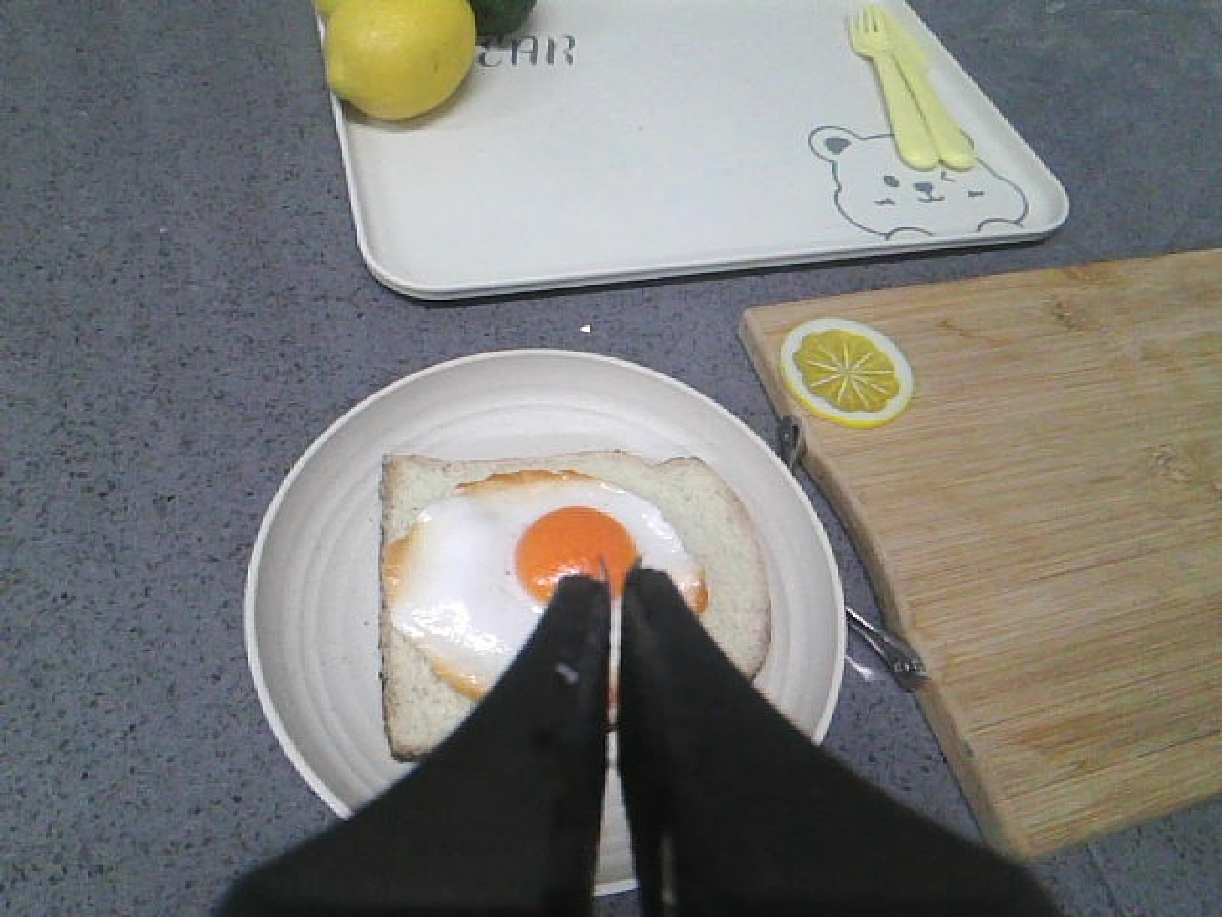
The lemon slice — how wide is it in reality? ~5.9 cm
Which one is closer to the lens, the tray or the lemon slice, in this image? the lemon slice
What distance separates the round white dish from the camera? ~33.0 cm
